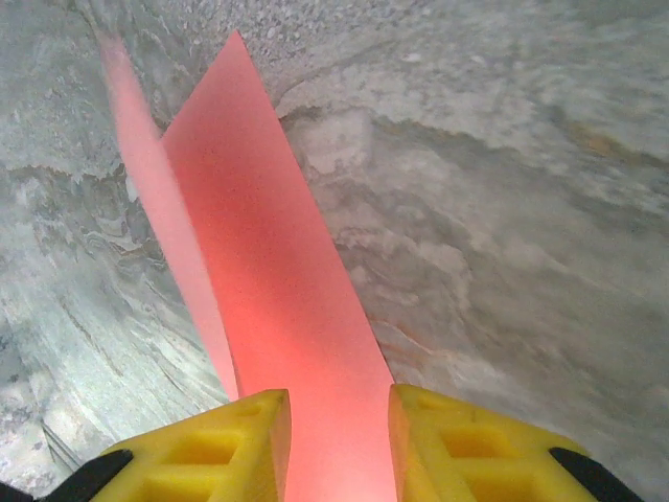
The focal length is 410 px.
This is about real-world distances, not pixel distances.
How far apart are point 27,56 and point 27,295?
11.78 inches

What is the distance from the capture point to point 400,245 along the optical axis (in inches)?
4.25

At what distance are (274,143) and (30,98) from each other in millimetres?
242

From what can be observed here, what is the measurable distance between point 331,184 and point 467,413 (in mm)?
70

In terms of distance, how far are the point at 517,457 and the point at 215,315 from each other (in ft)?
0.474

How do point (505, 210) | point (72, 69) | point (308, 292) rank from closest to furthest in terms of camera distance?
point (505, 210)
point (308, 292)
point (72, 69)

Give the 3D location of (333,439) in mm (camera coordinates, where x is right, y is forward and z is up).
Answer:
(-1, 149, -69)

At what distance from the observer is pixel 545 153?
0.080 meters

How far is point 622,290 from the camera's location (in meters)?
0.077

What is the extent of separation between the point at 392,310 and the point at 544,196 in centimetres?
5.1

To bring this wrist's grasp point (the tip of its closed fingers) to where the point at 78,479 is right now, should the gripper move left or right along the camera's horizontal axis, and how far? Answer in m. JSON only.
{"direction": "left", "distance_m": 0.038}

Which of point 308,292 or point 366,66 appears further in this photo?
point 308,292

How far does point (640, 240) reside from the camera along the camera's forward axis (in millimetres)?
74

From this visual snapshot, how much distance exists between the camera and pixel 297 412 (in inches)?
6.25

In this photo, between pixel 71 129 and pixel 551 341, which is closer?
pixel 551 341

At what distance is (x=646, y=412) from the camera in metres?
0.080

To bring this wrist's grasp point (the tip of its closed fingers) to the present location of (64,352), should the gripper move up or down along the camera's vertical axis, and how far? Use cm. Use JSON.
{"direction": "down", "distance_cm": 6.6}

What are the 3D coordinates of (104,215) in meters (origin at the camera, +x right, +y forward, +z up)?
(-0.136, 0.238, 0.021)

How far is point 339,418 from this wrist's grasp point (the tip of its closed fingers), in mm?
55

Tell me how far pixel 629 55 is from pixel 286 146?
87 millimetres

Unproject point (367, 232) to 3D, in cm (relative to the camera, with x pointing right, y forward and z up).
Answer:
(0.9, 11.4, 0.5)

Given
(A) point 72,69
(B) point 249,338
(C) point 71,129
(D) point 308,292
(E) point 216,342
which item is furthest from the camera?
(C) point 71,129

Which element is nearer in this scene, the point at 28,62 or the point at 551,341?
the point at 551,341

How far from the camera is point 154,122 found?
17.4cm

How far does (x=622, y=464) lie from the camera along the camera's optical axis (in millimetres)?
86

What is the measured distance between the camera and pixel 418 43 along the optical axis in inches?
3.57

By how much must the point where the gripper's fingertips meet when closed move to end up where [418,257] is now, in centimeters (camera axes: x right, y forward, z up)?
(2.0, 1.2, 3.4)
